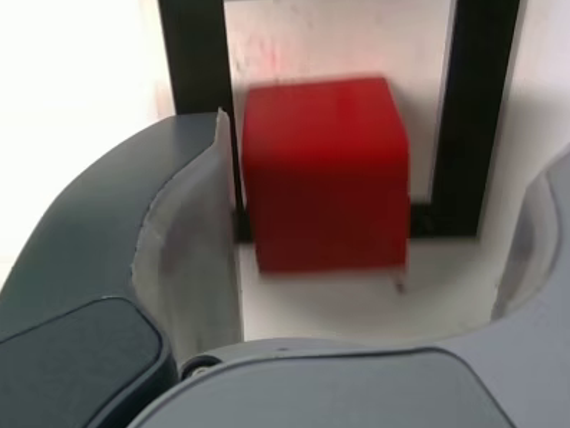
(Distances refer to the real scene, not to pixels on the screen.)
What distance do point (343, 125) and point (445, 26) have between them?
44 mm

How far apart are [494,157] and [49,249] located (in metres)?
0.142

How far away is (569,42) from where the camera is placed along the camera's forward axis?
158 millimetres

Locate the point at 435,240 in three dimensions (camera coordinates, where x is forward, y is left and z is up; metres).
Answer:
(0.201, -0.051, -0.009)

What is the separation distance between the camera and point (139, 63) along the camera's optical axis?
6.23 inches

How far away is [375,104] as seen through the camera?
14.7cm

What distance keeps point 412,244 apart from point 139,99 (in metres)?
0.105

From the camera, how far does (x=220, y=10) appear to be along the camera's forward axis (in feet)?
0.490

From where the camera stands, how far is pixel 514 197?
0.190 metres

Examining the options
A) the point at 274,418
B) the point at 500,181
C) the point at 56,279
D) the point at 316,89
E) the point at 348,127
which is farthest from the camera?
the point at 500,181

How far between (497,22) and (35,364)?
0.142 meters

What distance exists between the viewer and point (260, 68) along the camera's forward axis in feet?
0.526

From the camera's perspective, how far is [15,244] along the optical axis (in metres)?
0.200

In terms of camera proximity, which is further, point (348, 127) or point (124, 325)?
point (348, 127)

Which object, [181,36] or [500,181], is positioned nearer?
[181,36]

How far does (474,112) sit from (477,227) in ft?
0.145

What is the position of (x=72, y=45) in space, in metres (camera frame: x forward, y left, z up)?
(0.154, 0.062, 0.049)

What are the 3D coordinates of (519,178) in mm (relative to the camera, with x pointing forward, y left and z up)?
(186, -74, 11)

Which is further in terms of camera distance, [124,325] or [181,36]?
[181,36]

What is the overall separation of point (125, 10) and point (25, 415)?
0.118 m

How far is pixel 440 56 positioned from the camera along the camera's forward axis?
159mm

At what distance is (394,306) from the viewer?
0.220 metres

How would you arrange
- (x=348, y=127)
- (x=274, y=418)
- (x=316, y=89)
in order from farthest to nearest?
(x=316, y=89) > (x=348, y=127) > (x=274, y=418)
